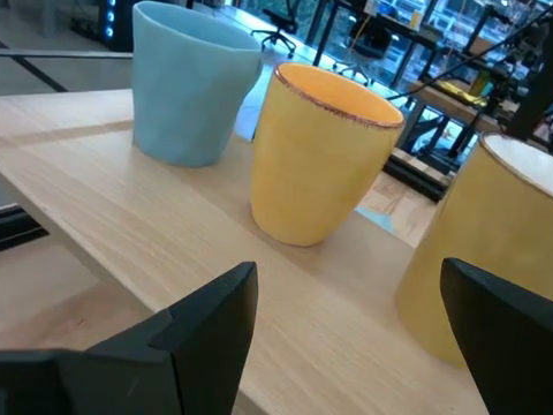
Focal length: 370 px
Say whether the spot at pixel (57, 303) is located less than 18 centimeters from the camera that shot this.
Nope
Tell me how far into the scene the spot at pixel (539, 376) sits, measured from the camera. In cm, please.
6.1 centimeters
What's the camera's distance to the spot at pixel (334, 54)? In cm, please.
468.1 centimeters
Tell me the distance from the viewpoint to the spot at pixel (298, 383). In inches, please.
7.1 inches
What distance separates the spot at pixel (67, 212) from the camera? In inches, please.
8.9 inches
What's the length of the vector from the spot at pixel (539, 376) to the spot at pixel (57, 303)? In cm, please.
37.2 centimeters
